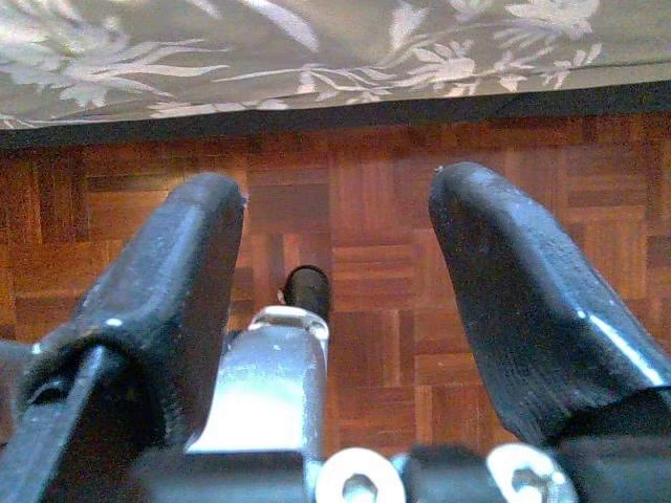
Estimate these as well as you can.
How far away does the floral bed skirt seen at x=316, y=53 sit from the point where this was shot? 336 mm
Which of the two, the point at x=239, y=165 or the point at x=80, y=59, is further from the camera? the point at x=239, y=165
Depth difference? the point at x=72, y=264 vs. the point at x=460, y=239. 594 mm
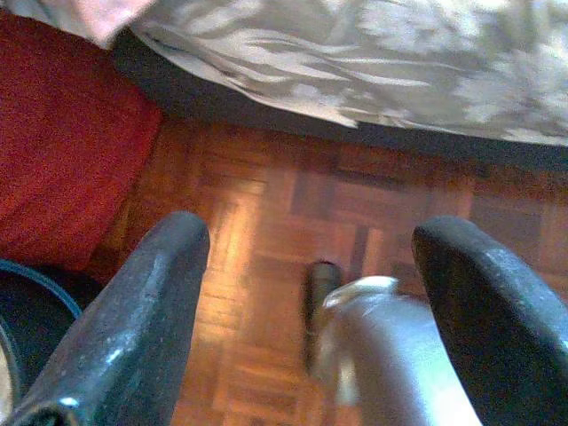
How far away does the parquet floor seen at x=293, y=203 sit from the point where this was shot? 666 mm
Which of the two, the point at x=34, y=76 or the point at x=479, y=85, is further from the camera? the point at x=34, y=76
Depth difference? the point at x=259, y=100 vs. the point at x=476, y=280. 400 mm
